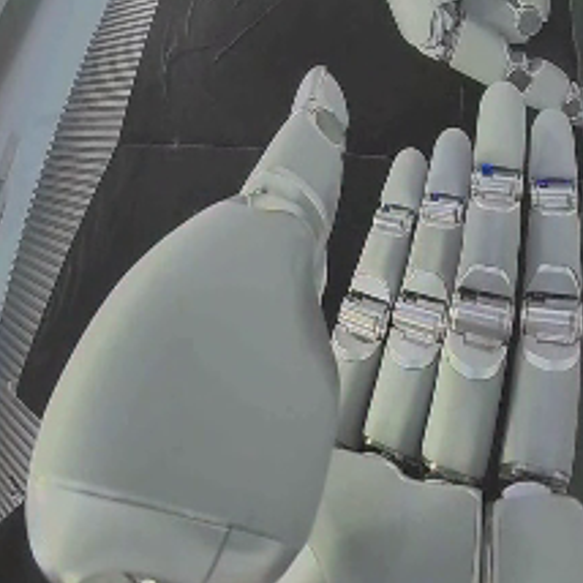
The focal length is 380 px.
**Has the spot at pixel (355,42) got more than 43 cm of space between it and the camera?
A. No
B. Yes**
B

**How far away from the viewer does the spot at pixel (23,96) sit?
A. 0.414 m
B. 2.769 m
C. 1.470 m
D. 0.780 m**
C

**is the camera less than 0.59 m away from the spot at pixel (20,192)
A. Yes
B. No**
B

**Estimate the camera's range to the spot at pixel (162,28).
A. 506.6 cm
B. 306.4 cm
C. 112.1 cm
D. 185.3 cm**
C

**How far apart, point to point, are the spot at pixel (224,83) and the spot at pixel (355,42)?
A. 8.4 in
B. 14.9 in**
B

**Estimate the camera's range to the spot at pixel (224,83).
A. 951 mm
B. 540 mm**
A

